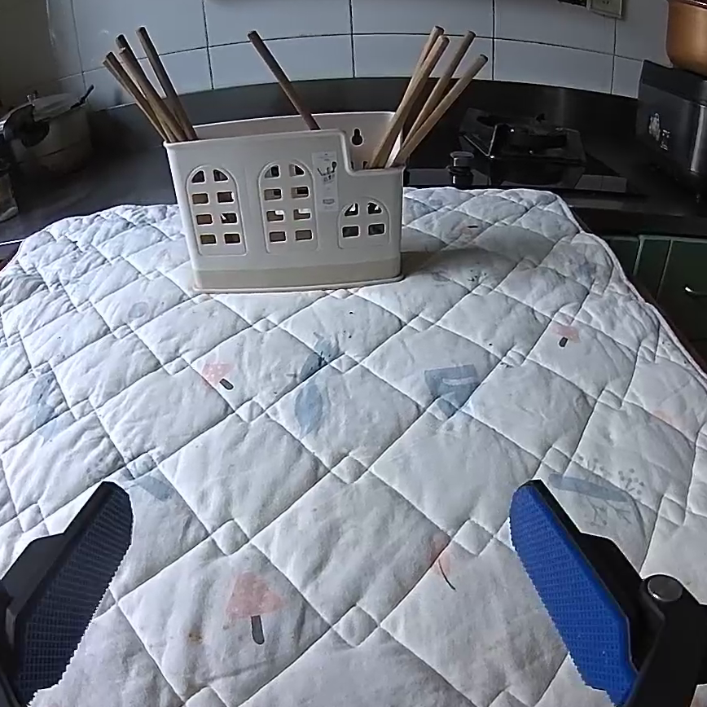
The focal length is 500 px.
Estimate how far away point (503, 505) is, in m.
0.25
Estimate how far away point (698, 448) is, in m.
0.25
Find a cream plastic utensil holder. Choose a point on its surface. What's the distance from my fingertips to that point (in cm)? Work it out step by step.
Where the fingertips would meet: pixel (320, 489), depth ≈ 12.9 cm
Cream plastic utensil holder: pixel (279, 202), depth ≈ 39.1 cm
Forward = object depth − fingertip depth = 39.1 − 12.9 = 26.2 cm
Right of the fingertips ≈ -3.0 cm
Down from the fingertips ≈ -15.7 cm
Straight-line distance = √(forward² + right² + down²) = √(26.2² + (-3.0)² + (-15.7)²) = 30.7 cm
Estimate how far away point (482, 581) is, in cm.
21.2
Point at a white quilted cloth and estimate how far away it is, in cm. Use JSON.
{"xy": [320, 654], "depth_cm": 19.1}
